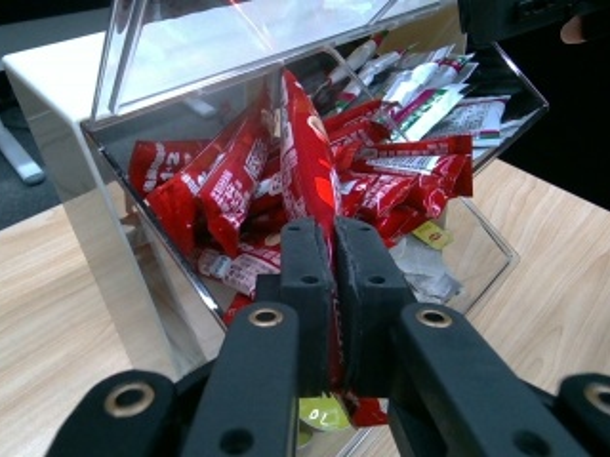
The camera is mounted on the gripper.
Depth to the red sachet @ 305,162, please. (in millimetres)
126 mm
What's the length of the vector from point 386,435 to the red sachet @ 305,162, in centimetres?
26.4 cm
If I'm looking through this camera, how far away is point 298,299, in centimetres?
7.5 cm
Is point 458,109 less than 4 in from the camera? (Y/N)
N
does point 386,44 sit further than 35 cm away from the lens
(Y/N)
N
